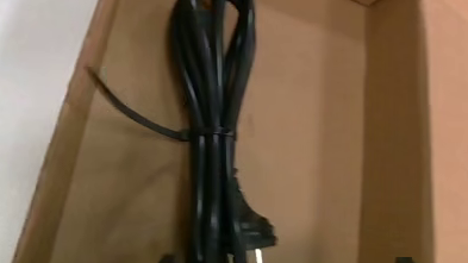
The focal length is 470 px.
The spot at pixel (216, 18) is 1 inch above the table.
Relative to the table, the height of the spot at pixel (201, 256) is 1 inch.
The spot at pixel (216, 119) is 1 inch above the table.
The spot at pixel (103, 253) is 0 inches above the table.
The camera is 9 inches above the table.
